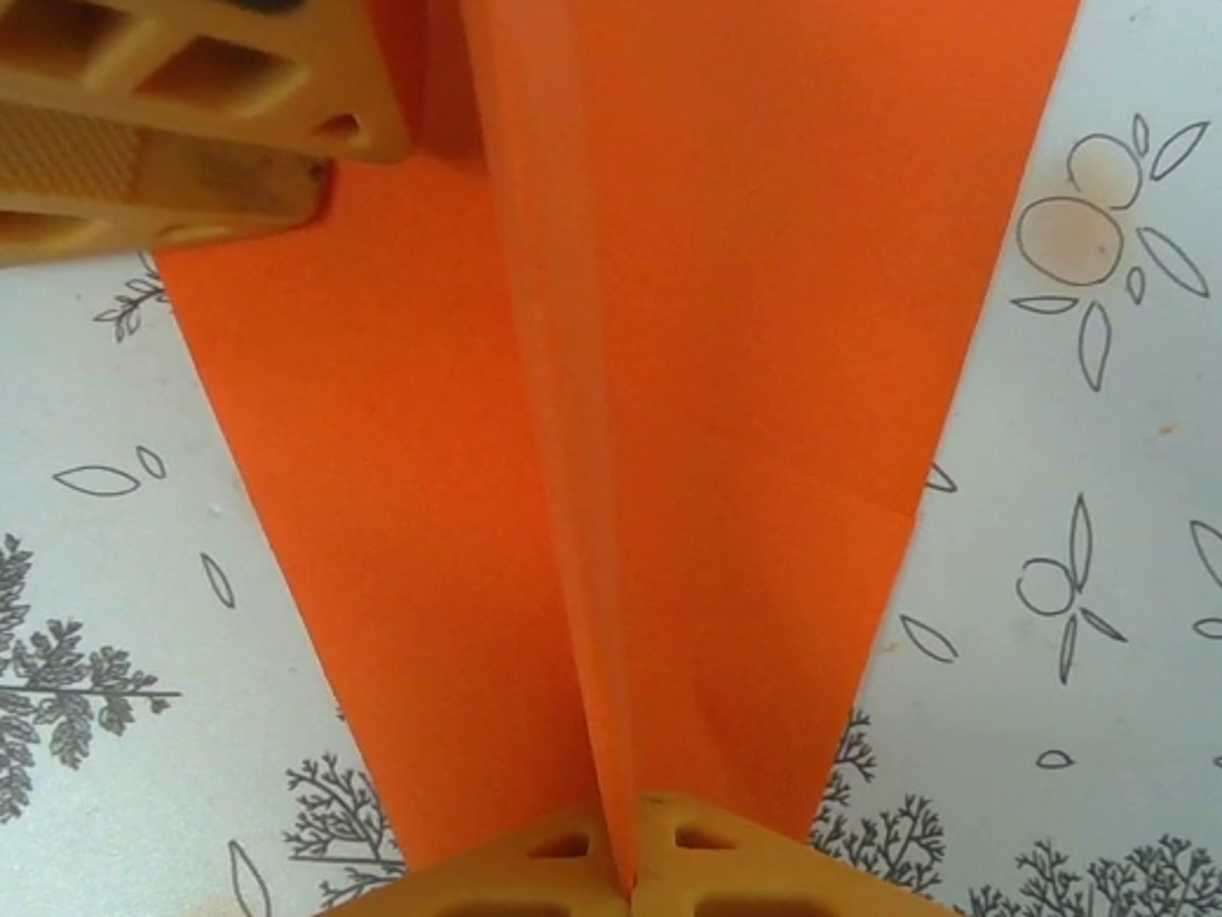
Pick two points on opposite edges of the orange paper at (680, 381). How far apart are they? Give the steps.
True size ≈ 8.3 cm
Endpoints: (245, 244), (929, 460)
Size in pixels = √((929 - 245)² + (460 - 244)²) = 717 px
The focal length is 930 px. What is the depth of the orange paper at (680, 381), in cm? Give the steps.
Distance from the camera = focal length × true size / size in pixels = 930 × 8.3 / 717 = 10.8 cm
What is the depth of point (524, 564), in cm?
10.2
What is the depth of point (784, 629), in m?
0.103
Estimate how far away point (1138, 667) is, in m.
0.105
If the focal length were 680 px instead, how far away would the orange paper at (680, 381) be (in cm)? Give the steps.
Distance from the camera = focal length × true size / size in pixels = 680 × 8.3 / 717 = 7.9 cm
